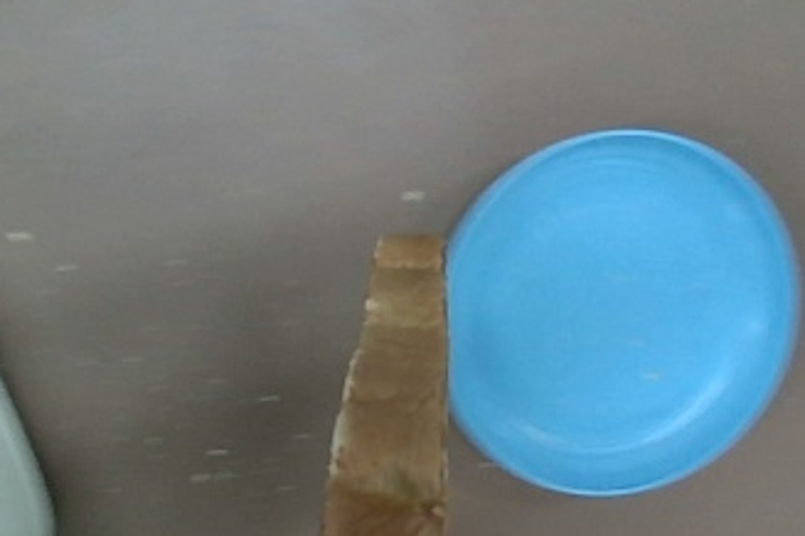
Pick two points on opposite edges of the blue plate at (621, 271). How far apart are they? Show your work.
Actual span ≈ 19.8 cm
Edges: (624, 131), (624, 492)
Span in the image = 492 - 131 = 361 px
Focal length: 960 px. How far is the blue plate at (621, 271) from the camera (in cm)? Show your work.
Depth = focal length * actual span / span in the image = 960 * 19.8 / 361 = 52.7 cm
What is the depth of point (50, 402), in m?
0.490
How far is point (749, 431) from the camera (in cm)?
56.0
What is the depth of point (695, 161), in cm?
49.6
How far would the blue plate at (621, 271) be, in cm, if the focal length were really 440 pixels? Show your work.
Depth = focal length * actual span / span in the image = 440 * 19.8 / 361 = 24.1 cm
